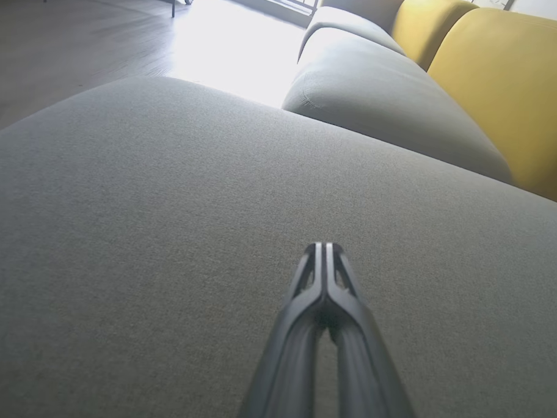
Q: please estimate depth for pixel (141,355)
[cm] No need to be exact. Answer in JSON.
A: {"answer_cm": 16}
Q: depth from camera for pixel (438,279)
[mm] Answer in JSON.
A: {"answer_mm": 225}
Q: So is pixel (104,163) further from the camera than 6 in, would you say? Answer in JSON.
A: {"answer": true}
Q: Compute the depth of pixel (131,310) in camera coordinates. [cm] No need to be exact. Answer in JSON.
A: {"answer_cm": 17}
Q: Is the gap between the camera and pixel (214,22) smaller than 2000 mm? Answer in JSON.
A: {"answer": false}
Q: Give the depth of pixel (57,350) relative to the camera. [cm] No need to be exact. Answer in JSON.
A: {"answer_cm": 15}
